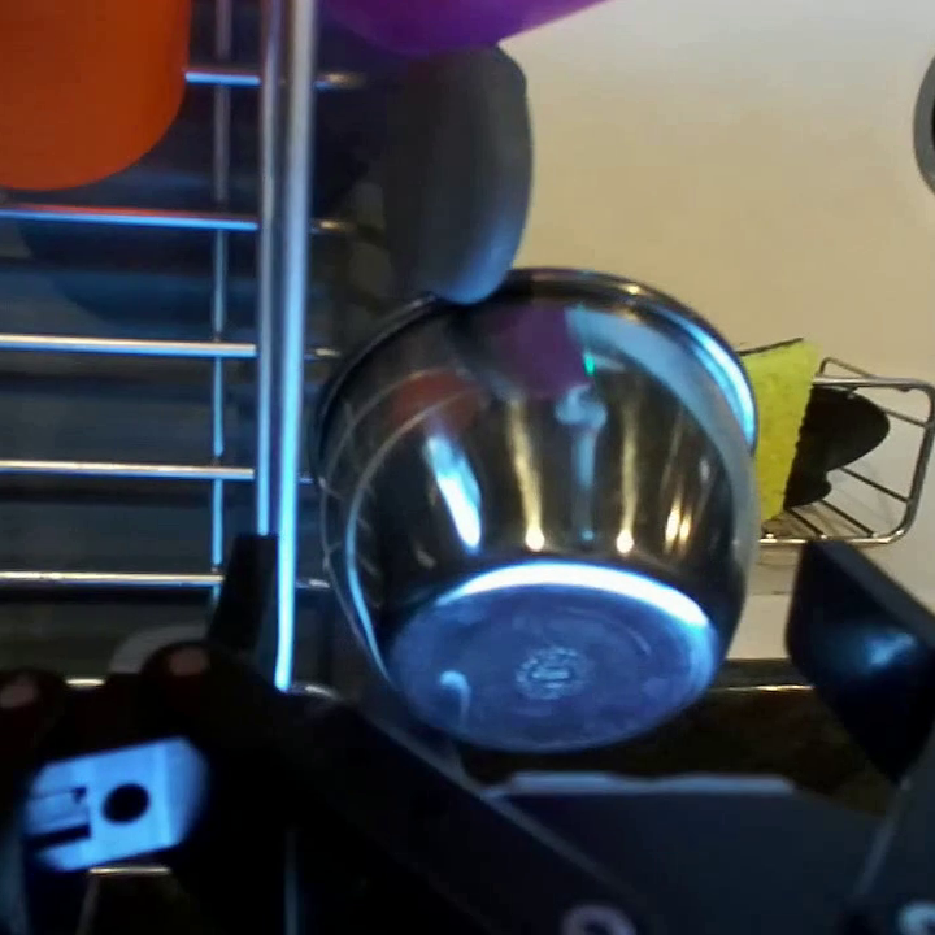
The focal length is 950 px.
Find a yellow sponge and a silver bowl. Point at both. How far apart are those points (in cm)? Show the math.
Yellow sponge: pixel (781, 365), depth ≈ 35.2 cm
Silver bowl: pixel (533, 436), depth ≈ 15.7 cm
Difference across the image ≈ 13.3 cm
Depth difference = 35.2 - 15.7 = 19.5 cm
Distance = sqrt(difference across the image^2 + depth difference^2) = sqrt(13.3^2 + 19.5^2) = 23.6 cm
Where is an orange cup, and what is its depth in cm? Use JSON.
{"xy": [30, 86], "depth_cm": 16.2}
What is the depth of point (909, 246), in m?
0.518
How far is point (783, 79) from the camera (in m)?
0.483
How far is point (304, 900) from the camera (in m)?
0.102
